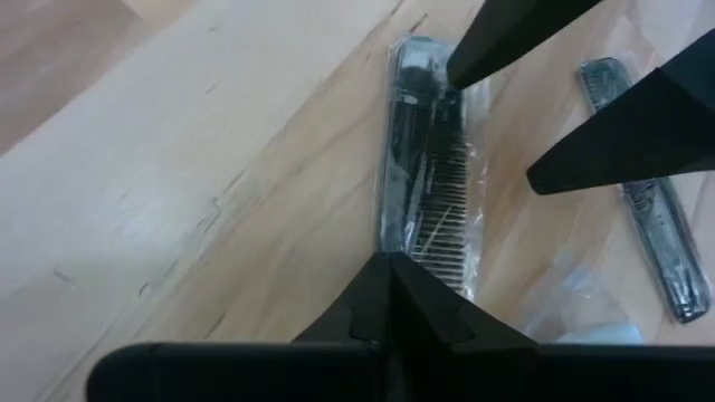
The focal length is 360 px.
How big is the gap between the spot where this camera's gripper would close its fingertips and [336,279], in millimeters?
18

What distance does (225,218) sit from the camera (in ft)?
0.333

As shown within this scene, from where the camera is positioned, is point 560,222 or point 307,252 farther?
point 560,222

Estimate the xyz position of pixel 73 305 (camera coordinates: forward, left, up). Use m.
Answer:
(0.086, 0.069, -0.024)

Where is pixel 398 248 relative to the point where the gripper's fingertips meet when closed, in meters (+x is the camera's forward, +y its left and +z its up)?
(0.008, -0.002, 0.005)

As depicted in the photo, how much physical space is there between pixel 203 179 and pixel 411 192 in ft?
0.213

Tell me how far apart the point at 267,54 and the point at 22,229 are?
0.079 meters

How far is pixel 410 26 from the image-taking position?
13.6cm

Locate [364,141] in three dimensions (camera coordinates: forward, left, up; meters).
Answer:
(0.121, -0.002, 0.021)

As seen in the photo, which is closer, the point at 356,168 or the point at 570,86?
the point at 356,168

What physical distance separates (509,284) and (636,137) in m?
0.063

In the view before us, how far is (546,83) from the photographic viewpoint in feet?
0.518

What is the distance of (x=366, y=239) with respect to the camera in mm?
116

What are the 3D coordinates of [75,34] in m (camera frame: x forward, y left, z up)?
(0.096, 0.076, 0.046)

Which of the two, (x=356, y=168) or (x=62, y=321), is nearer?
(x=62, y=321)

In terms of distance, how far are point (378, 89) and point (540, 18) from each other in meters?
0.057

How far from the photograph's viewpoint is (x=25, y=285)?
83 millimetres

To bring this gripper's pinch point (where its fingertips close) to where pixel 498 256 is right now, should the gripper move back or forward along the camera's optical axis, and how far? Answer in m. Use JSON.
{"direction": "forward", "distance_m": 0.024}

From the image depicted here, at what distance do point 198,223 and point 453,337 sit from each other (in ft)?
0.241

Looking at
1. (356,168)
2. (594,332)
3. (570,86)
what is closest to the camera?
(356,168)

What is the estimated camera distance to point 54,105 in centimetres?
9.1

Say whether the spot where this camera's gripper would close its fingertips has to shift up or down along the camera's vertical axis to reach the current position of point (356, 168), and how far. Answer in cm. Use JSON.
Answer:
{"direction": "up", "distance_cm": 3.1}

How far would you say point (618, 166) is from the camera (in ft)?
0.372

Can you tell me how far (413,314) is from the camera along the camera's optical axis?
0.248 ft

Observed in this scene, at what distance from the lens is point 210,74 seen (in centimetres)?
10.7

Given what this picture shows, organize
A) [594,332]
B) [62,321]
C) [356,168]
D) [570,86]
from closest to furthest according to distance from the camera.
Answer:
[62,321] → [356,168] → [594,332] → [570,86]

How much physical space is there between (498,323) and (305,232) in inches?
2.44
